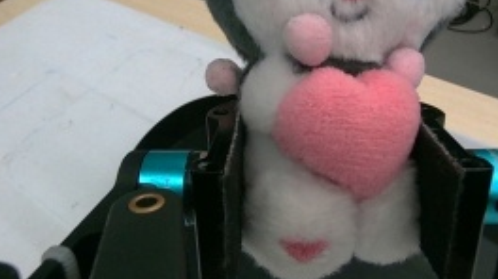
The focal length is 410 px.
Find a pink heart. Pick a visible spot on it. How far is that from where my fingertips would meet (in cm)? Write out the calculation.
Where the fingertips would meet: pixel (311, 142), depth ≈ 11.2 cm
Pink heart: pixel (348, 123), depth ≈ 7.6 cm
Forward = object depth − fingertip depth = 7.6 − 11.2 = -3.6 cm
Right of the fingertips ≈ 0.4 cm
Down from the fingertips ≈ -0.6 cm
Straight-line distance = √(forward² + right² + down²) = √((-3.6)² + 0.4² + (-0.6)²) = 3.7 cm
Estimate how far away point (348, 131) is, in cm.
7.6
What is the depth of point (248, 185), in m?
0.09
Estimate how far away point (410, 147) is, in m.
0.09
